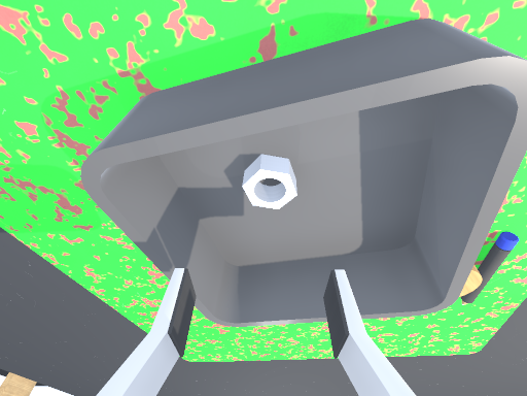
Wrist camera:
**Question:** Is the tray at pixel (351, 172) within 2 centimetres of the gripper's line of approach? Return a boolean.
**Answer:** False

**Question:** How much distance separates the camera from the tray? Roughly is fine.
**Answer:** About 15 centimetres

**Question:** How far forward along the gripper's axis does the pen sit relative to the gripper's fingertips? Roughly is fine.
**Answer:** About 5 centimetres

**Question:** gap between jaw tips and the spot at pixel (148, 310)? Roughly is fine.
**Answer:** About 23 centimetres

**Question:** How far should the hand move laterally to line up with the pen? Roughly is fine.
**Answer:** Right 16 centimetres

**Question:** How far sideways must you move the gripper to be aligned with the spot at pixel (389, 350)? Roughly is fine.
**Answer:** Right 16 centimetres

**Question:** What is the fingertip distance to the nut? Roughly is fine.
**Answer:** About 5 centimetres

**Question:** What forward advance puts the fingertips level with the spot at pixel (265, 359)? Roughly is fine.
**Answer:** About 8 centimetres

